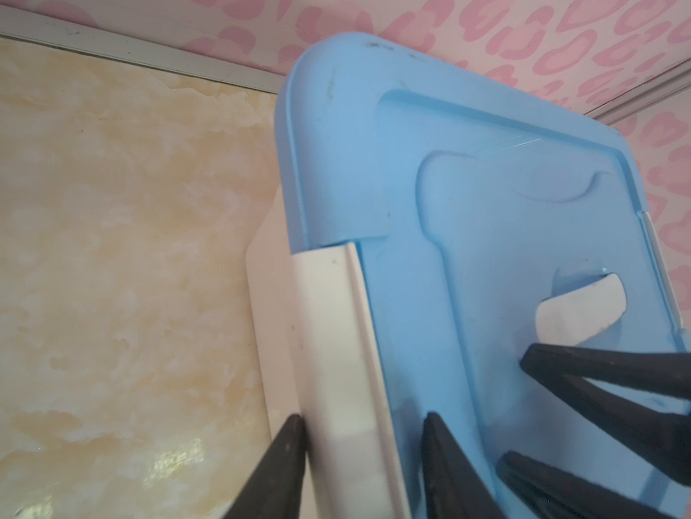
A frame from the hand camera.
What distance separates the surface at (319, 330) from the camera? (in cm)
8.3 cm
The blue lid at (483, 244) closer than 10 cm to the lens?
no
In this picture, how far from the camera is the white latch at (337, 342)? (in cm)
8.3 cm
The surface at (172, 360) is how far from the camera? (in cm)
21.7 cm
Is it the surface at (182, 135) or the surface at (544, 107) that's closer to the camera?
the surface at (544, 107)
